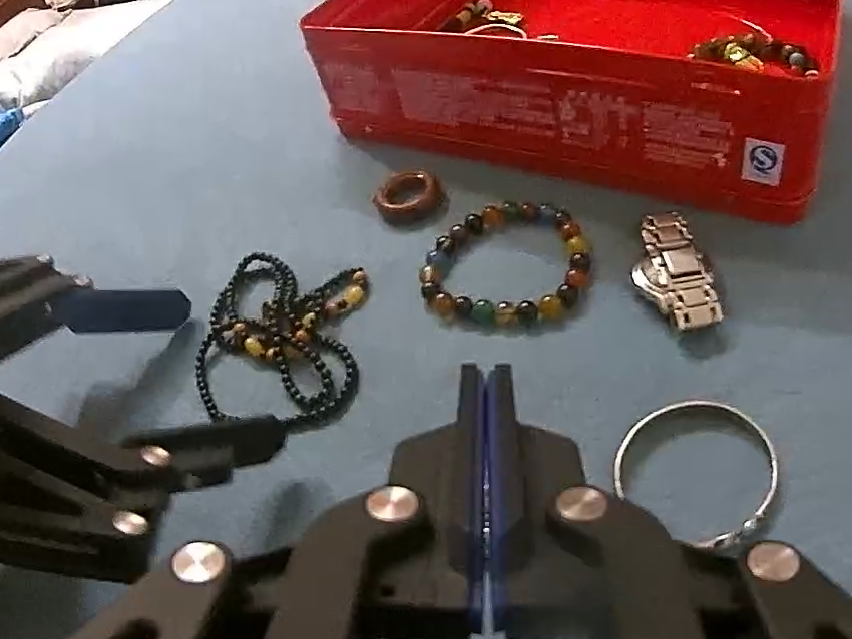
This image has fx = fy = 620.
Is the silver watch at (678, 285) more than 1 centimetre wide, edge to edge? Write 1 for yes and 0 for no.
1
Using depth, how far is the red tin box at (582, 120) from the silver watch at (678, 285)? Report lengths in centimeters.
7.8
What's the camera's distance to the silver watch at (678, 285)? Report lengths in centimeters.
20.3
